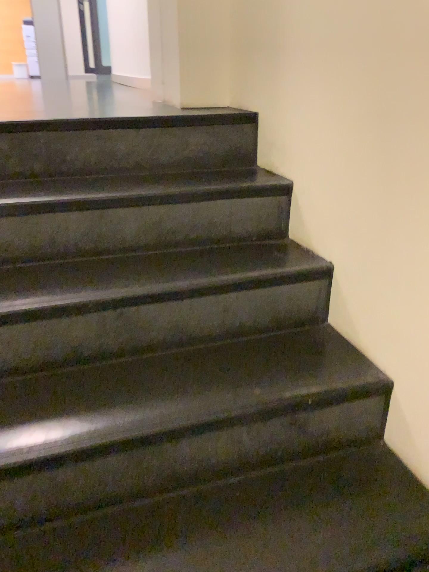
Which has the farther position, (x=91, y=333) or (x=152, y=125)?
(x=152, y=125)

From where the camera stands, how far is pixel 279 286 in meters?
1.20

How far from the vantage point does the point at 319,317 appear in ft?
4.16

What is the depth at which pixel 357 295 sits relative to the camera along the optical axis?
1.13 m

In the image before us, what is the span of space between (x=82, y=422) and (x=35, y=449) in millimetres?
96

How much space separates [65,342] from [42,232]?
1.04 ft

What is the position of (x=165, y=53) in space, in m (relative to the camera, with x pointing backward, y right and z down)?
(-2.04, -0.21, -0.97)

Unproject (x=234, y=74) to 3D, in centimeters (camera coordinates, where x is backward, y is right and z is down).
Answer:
(-169, 7, -73)

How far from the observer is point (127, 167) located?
1.47 m

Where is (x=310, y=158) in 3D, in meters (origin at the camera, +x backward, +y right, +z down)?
(-1.25, 0.26, -0.32)

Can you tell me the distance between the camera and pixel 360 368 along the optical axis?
109 centimetres

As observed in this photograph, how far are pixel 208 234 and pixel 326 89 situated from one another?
0.49 m

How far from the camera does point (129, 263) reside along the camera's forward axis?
1285mm

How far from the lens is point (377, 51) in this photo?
945 millimetres

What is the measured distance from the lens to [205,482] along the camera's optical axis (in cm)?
99

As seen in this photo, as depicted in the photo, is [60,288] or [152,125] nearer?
[60,288]

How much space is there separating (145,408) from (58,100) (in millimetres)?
1841

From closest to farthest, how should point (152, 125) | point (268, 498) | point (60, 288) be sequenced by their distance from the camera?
1. point (268, 498)
2. point (60, 288)
3. point (152, 125)

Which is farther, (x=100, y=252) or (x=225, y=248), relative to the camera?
(x=225, y=248)

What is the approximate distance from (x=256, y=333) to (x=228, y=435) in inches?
12.7

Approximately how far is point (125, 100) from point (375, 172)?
143 cm

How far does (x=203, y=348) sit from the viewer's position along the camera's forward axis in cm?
117

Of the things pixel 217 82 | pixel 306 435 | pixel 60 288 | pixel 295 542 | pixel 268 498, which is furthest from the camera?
pixel 217 82
